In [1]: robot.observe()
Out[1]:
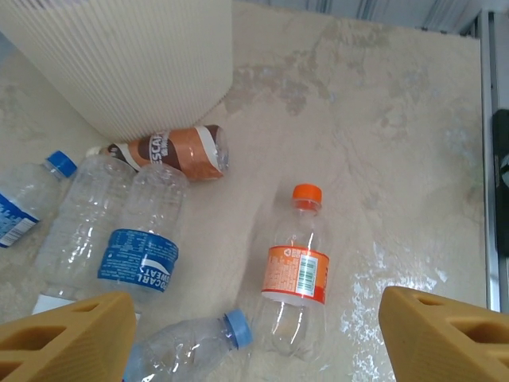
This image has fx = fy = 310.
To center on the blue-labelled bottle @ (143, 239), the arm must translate left.
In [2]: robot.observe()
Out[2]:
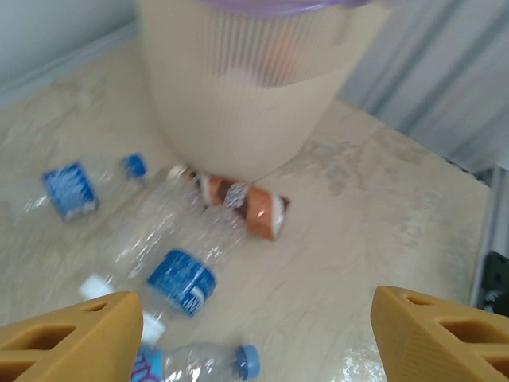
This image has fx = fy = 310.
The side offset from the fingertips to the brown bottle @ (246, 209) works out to 0.8 centimeters to the left.
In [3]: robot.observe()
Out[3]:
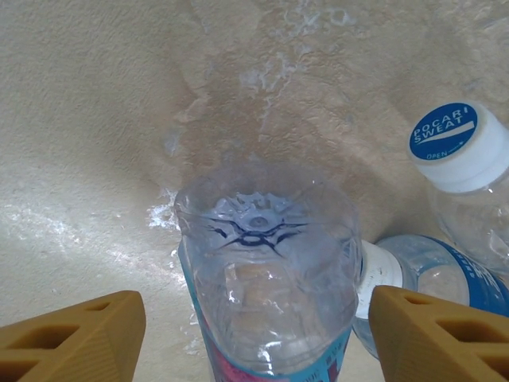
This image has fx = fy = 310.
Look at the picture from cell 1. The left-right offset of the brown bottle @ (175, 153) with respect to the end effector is 8.3 centimeters to the left.
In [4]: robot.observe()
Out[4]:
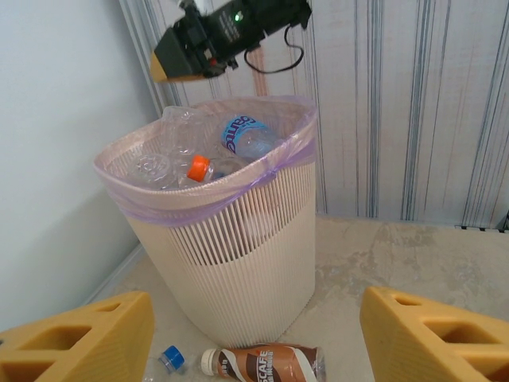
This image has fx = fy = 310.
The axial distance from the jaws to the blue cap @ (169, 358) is 21.0 centimeters.
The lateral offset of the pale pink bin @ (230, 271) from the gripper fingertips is 2.5 centimeters to the left.
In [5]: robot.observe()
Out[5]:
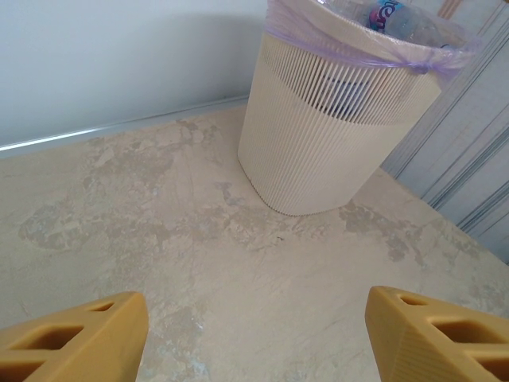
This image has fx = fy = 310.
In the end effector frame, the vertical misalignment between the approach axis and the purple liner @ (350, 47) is 6.3 centimeters up.
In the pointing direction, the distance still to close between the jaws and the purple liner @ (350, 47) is 27.5 centimeters.
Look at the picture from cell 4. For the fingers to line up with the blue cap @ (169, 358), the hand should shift 11.6 centimeters to the left.
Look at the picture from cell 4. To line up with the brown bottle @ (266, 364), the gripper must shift right.
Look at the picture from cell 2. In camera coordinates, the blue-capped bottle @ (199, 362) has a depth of 31.8 centimeters.
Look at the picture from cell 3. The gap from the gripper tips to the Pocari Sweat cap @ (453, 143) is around 8.9 centimeters.
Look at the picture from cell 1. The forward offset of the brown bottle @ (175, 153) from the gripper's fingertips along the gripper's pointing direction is 24.0 centimeters.
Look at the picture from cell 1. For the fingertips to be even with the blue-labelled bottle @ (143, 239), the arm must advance 16.1 centimeters.
